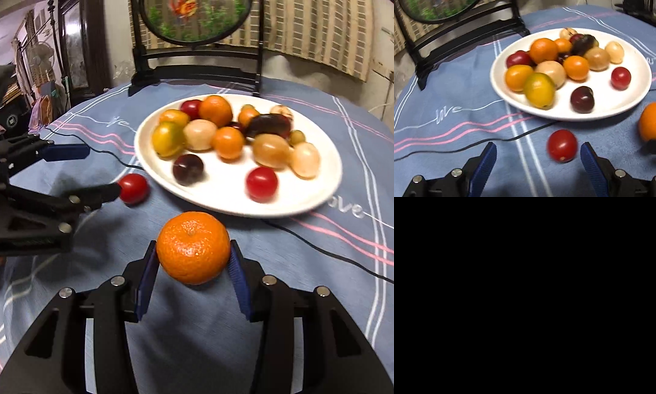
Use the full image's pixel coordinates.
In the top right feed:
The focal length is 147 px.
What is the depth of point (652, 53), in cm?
22.9
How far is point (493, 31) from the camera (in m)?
0.38
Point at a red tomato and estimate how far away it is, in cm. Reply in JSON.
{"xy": [562, 145], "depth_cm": 12.8}
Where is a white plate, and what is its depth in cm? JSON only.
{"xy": [638, 95], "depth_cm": 14.4}
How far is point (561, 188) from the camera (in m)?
0.12
